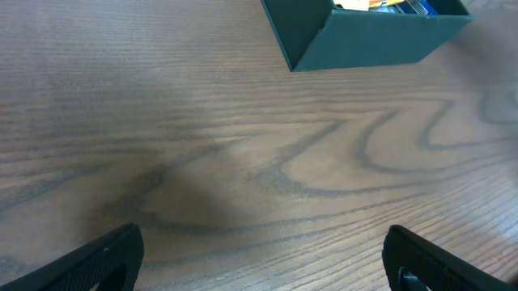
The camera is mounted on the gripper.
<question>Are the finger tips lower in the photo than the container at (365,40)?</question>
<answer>Yes.</answer>
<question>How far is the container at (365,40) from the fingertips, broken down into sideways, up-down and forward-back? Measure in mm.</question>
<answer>Right 106mm, then up 51mm, then forward 214mm.</answer>
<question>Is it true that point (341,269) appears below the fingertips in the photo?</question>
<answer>Yes.</answer>
